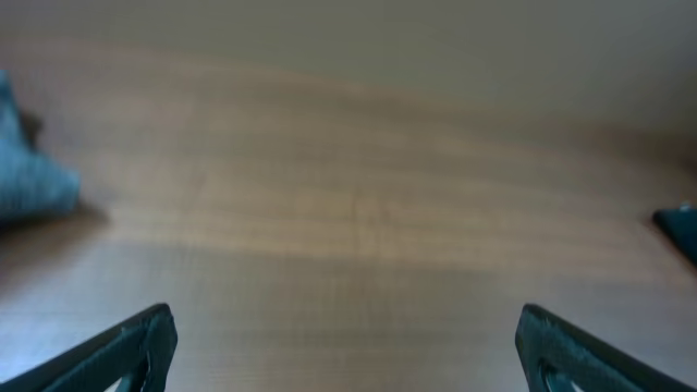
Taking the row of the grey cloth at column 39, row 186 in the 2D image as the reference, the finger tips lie below it.
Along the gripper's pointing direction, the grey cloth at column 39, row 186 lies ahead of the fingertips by 7 inches.
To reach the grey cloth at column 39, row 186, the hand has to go left.
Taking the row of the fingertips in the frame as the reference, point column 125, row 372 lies below it.
